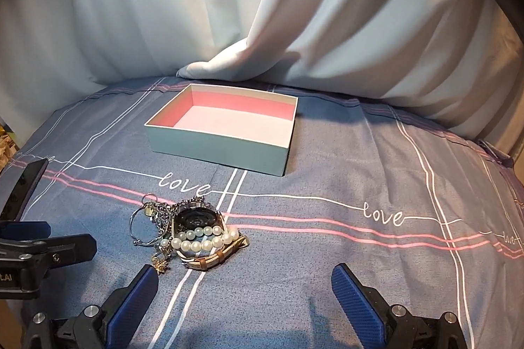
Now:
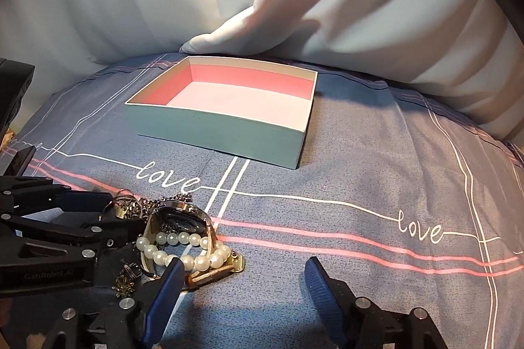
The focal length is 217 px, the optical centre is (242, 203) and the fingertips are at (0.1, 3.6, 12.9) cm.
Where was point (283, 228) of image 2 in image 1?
[275, 217]
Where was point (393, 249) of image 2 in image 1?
[360, 229]
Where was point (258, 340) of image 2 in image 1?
[265, 291]
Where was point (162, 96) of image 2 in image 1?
[171, 119]
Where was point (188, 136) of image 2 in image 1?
[197, 153]
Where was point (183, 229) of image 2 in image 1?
[201, 224]
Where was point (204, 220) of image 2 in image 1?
[217, 212]
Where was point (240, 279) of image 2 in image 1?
[248, 252]
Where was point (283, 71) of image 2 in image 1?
[270, 98]
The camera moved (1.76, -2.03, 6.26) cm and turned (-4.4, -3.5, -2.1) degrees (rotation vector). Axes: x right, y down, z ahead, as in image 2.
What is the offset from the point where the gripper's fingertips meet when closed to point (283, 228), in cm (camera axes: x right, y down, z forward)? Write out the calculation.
Match in image 1: (275, 217)
Lens distortion: small
With the camera's turn undone = (275, 217) rotated by (4.4, 3.5, 2.1) degrees = (288, 202)
Shift in y = 202 - 228 = -26 px
Pixels from centre = 202 - 203 = -1 px
Depth = (focal length * move down - pixels from centre * move ahead) / shift = (217 * (-2.03) - (-1) * 6.26) / (-26) = (-440.51 - (-6.26)) / (-26) = -434.25 / (-26) = 16.7 cm
Right of the camera = (x - centre x) * depth / focal length = (283 - 242) * 16.7 / 217 = 3.2 cm
Down from the camera = (y - centre y) * depth / focal length = (228 - 203) * 16.7 / 217 = 1.9 cm
From the fingertips = (right, down, depth) - fingertips = (3.2, 1.9, 16.7) - (0.1, 3.6, 12.9) = (3.1, -1.7, 3.8) cm
Between the fingers? no
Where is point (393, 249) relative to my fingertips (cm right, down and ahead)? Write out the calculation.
Match in image 1: (360, 229)
Lens distortion: too large to triangulate
Depth by eye ~ 14.3 cm
Right of the camera ~ 12.3 cm
Down from the camera ~ 3.7 cm
From the fingertips = (right, down, depth) - fingertips = (12.3, 3.7, 14.3) - (0.1, 3.6, 12.9) = (12.2, 0.1, 1.4) cm
Between the fingers? no
